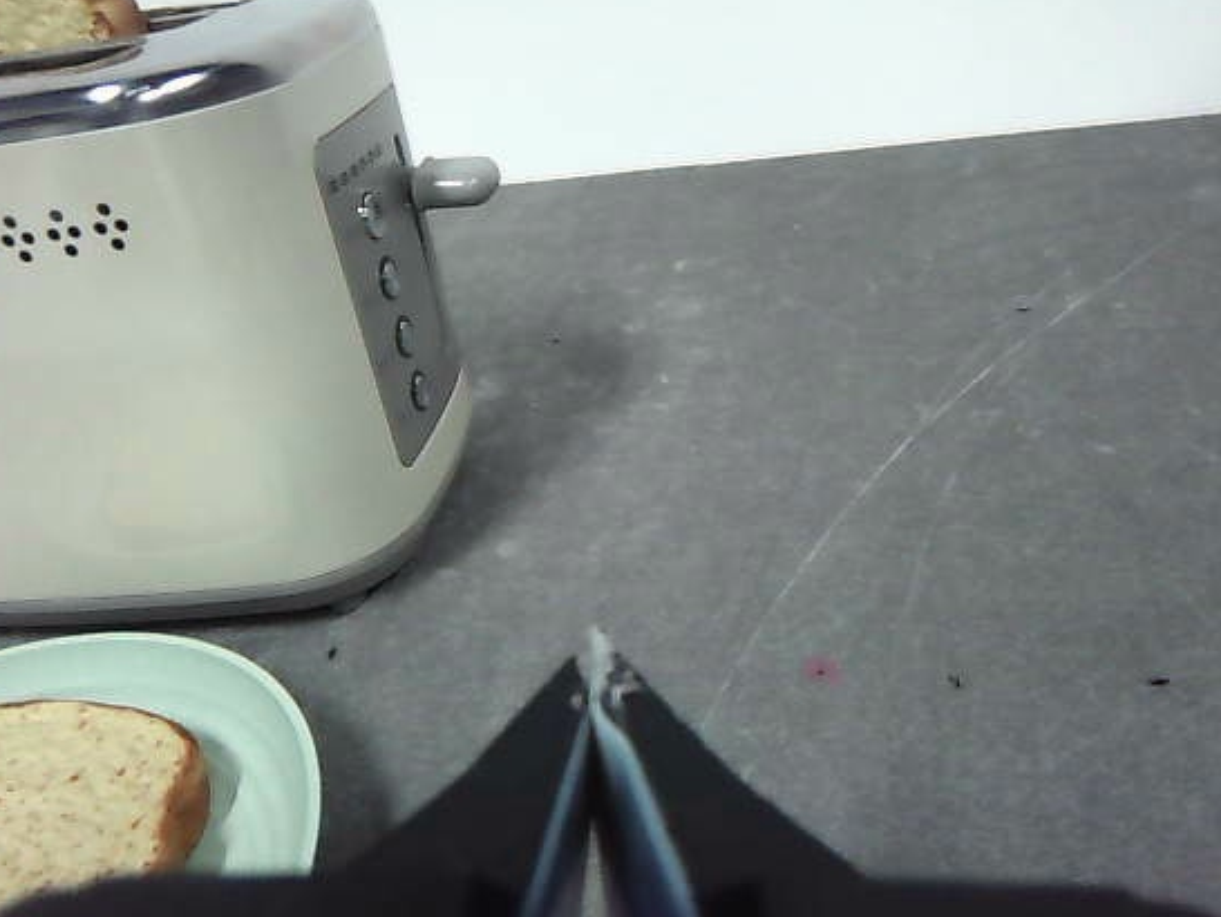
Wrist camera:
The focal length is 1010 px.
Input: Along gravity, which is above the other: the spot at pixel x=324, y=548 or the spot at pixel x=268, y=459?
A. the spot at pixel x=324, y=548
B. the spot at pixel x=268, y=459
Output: B
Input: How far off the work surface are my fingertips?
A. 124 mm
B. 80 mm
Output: A
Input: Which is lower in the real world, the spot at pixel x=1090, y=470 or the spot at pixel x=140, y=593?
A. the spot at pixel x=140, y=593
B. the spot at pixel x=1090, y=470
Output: B
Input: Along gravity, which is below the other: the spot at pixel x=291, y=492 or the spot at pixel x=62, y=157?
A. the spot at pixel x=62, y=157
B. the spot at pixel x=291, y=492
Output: B
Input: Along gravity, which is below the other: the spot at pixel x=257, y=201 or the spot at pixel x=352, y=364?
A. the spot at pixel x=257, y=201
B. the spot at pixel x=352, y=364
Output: B
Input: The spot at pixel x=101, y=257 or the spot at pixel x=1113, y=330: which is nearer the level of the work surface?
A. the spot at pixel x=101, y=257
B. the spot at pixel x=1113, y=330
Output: B
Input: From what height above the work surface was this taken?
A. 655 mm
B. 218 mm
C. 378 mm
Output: B
